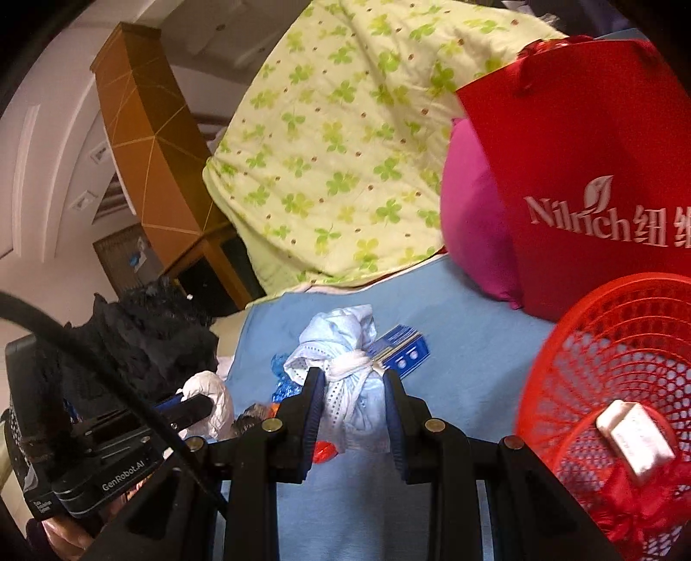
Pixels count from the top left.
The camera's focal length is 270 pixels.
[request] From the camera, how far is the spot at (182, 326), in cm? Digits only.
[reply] 81.8
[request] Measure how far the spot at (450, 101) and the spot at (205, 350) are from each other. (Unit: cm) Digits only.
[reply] 106.1
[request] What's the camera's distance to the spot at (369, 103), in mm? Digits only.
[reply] 785
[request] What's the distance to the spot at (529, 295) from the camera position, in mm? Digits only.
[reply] 315
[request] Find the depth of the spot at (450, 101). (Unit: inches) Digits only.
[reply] 19.6
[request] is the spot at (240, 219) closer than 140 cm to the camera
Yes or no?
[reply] yes
